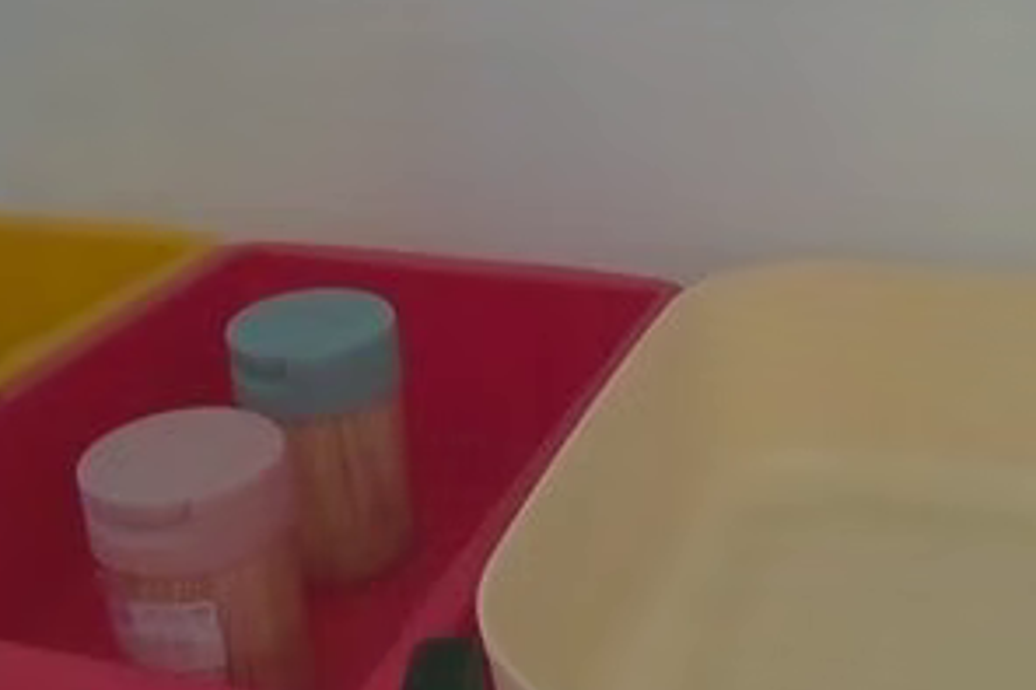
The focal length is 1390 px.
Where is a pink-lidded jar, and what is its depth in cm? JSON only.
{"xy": [190, 488], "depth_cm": 32.7}
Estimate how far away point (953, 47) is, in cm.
47.9
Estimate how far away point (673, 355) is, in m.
0.436
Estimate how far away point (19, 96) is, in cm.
58.4
